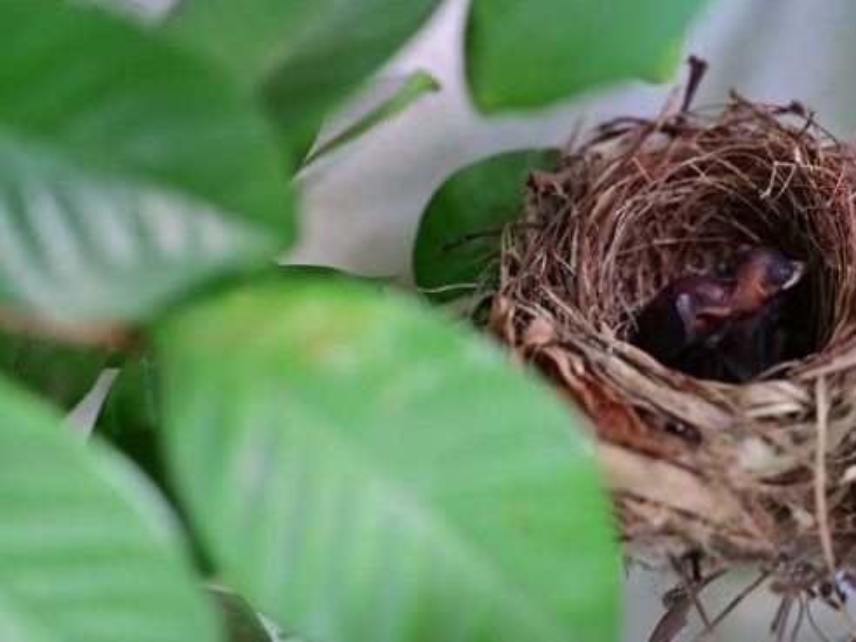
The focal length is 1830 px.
* **true width of the baby bird (metres):** 0.023
* **camera range to the baby bird (metres):** 0.394
